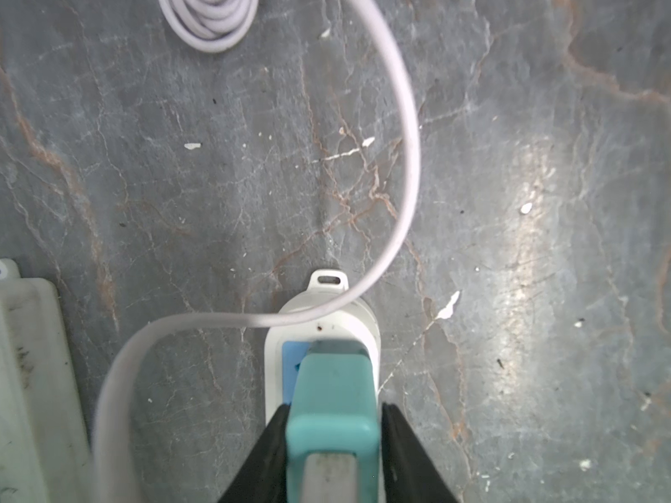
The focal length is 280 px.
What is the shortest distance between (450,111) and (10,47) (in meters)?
0.23

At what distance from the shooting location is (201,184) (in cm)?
14.8

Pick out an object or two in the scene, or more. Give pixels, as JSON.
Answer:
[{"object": "teal plug", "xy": [331, 383]}]

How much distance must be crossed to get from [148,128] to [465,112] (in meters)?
0.16

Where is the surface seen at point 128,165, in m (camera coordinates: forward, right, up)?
(0.153, -0.111, 0.043)

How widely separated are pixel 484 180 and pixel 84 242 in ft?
0.71

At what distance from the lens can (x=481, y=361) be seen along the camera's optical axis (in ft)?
0.46

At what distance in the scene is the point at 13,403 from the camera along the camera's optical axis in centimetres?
15.0

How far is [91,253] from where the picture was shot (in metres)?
0.16

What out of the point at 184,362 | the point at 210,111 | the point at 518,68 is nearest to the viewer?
the point at 518,68

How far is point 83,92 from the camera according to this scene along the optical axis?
0.492 feet

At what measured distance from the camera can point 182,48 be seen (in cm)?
13.9

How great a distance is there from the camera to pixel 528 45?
0.12 m

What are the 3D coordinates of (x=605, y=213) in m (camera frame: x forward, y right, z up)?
(0.123, 0.120, 0.016)

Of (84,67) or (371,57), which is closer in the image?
(371,57)

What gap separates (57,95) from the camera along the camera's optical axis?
0.500 feet

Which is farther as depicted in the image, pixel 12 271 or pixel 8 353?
pixel 12 271

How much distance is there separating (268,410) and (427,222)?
0.368 feet
